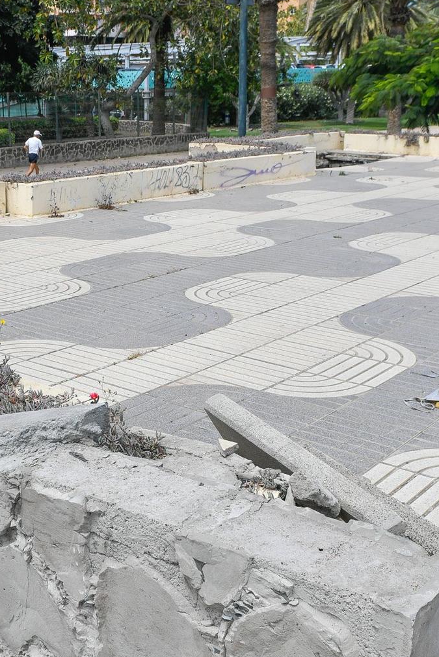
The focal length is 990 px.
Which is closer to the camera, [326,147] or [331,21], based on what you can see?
[326,147]

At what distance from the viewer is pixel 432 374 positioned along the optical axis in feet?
26.8

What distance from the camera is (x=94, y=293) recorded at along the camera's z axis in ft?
36.6

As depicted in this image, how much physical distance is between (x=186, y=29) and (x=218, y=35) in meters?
1.04

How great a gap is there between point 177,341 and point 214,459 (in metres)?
5.28

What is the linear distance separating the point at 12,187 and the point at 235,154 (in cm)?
746

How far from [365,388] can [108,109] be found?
2781cm

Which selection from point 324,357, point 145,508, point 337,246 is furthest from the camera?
point 337,246

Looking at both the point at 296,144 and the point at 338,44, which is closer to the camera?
the point at 296,144

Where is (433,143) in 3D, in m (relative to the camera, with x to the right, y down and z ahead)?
(5.83, -5.07, 28.07)

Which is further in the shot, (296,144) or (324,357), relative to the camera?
(296,144)

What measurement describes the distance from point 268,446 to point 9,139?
93.6ft

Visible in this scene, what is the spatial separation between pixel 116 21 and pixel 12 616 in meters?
31.8

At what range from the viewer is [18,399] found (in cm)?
440

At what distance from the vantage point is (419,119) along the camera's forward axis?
3210 cm

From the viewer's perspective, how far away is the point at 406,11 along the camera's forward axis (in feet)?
124

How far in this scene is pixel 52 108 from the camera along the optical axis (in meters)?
32.4

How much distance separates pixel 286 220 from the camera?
16802mm

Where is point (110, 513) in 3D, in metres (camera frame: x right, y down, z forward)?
(-0.30, 0.52, 2.74)

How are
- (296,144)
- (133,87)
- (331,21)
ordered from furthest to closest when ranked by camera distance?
(331,21), (133,87), (296,144)

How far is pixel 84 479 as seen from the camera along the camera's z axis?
9.50 feet

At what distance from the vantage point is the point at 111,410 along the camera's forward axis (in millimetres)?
4219

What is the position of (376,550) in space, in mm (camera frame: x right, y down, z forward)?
(399, 568, 2558)
